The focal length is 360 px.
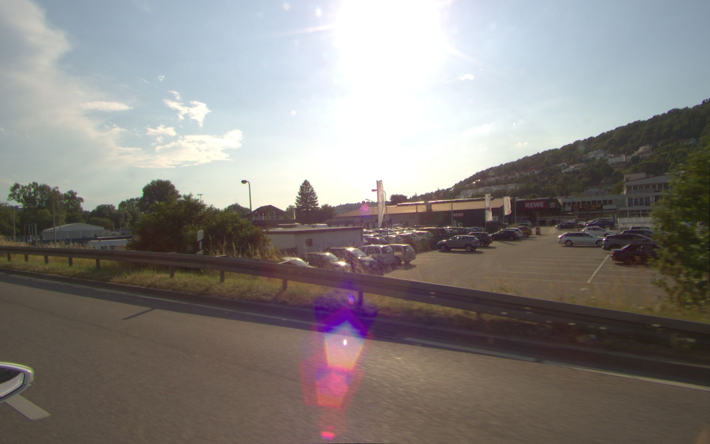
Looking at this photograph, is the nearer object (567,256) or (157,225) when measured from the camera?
(157,225)

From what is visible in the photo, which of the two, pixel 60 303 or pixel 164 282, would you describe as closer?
pixel 60 303

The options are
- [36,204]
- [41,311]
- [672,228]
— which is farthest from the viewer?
[36,204]

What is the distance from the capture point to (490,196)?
5564cm

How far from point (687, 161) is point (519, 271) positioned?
17142mm

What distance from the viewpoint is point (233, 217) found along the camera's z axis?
14201mm

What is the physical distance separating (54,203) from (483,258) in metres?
34.8

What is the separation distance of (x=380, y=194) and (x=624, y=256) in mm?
18488

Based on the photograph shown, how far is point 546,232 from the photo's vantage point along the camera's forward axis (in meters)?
70.4

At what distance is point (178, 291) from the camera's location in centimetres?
806

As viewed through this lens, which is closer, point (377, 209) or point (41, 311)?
point (41, 311)

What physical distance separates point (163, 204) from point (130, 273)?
15.3 feet

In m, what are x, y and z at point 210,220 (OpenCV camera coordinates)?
(-6.22, -0.33, 15.55)

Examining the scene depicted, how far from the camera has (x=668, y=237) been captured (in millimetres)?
7197

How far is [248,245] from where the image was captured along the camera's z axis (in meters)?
13.7

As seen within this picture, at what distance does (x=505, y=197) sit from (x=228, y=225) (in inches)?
2318

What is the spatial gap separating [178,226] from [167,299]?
20.6 ft

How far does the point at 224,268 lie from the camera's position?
8018mm

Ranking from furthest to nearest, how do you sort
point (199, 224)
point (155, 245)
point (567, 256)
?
point (567, 256)
point (199, 224)
point (155, 245)

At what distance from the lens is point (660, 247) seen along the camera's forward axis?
25.1ft

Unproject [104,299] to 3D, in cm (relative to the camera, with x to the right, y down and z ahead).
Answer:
(-547, 148, 791)

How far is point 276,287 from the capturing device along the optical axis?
25.7 ft

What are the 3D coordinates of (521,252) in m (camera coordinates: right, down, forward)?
(16.42, 2.20, 35.83)
